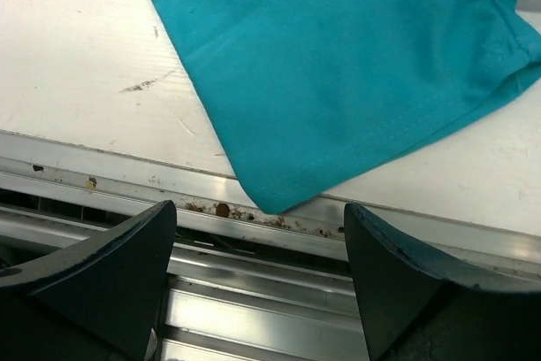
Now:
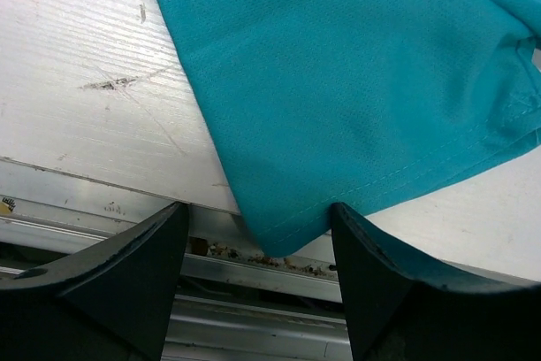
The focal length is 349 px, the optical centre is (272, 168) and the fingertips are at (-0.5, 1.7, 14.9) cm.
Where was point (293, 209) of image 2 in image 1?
[277, 174]
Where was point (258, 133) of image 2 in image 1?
[243, 111]
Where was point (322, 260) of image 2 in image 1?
[326, 221]
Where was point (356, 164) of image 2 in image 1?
[330, 131]
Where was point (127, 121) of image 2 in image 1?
[152, 112]
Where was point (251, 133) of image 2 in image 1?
[238, 112]
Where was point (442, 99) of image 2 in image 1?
[409, 60]
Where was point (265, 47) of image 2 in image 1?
[244, 42]
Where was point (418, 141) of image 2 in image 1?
[390, 103]
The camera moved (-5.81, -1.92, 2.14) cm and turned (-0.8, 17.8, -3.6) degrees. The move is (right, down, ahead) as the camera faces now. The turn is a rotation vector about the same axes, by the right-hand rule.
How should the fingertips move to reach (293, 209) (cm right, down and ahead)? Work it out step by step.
Match in image 1: (277, 174)
Lens distortion: small
Without the rotation = (277, 174) rotated by (0.8, -17.8, 3.6) degrees = (165, 166)
Shift in x = 165 - 293 = -128 px
Pixels from centre = 165 - 272 = -107 px
Depth = (focal length * move right - pixels from centre * move ahead) / shift = (349 * (-5.81) - (-107) * 2.14) / (-128) = (-2027.69 - (-228.98)) / (-128) = -1798.71 / (-128) = 14.1 cm
Right of the camera = (x - centre x) * depth / focal length = (293 - 272) * 14.1 / 349 = 0.8 cm
Down from the camera = (y - centre y) * depth / focal length = (209 - 168) * 14.1 / 349 = 1.7 cm
Offset = (right, down, depth) - fingertips = (0.8, 1.7, 14.1) - (-0.5, 1.7, 14.9) = (1.3, 0.0, -0.8) cm
Would the fingertips close on that exact spot? yes
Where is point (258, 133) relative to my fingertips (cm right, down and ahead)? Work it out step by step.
Match in image 1: (243, 111)
Lens distortion: small
Without the rotation = (243, 111) rotated by (0.8, -17.8, 3.6) degrees = (131, 96)
Shift in x = 131 - 258 = -127 px
Pixels from centre = 131 - 272 = -141 px
Depth = (focal length * move right - pixels from centre * move ahead) / shift = (349 * (-5.81) - (-141) * 2.14) / (-127) = (-2027.69 - (-301.74)) / (-127) = -1725.95 / (-127) = 13.6 cm
Right of the camera = (x - centre x) * depth / focal length = (258 - 272) * 13.6 / 349 = -0.5 cm
Down from the camera = (y - centre y) * depth / focal length = (133 - 168) * 13.6 / 349 = -1.4 cm
Offset = (right, down, depth) - fingertips = (-0.5, -1.4, 13.6) - (-0.5, 1.7, 14.9) = (0.0, -3.1, -1.3) cm
Would the fingertips close on that exact spot? no
